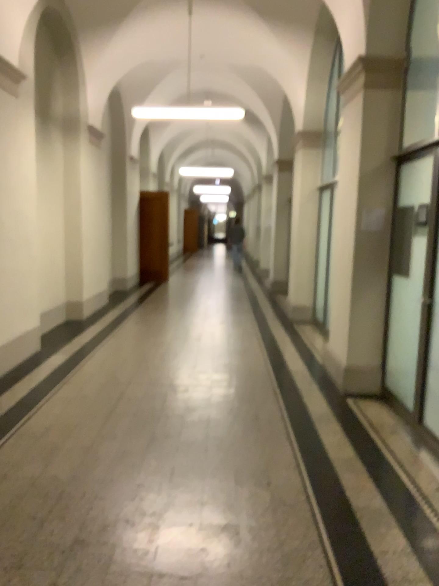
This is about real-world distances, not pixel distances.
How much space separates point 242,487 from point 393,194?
306 cm

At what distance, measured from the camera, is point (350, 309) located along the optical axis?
4.71 m

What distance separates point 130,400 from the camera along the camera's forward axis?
426 cm

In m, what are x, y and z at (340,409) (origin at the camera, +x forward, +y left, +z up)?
(4.22, -1.02, -1.01)

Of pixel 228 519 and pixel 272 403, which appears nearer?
pixel 228 519

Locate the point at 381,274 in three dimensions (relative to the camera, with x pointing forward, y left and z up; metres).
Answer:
(4.57, -1.49, 0.15)

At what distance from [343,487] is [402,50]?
12.1 feet

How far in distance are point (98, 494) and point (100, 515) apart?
0.65ft

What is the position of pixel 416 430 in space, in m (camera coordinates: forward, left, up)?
(3.78, -1.49, -1.06)

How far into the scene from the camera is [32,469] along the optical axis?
307cm

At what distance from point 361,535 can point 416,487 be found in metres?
0.68

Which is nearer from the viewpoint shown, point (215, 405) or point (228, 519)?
point (228, 519)

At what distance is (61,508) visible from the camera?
2.68m

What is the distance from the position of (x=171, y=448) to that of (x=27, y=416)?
4.17ft

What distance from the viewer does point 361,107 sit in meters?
4.47

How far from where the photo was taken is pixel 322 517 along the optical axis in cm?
264

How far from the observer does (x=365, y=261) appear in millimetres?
4586

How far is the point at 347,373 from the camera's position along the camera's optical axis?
469 cm

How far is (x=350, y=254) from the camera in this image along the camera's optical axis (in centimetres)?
475

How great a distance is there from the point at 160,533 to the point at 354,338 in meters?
2.80
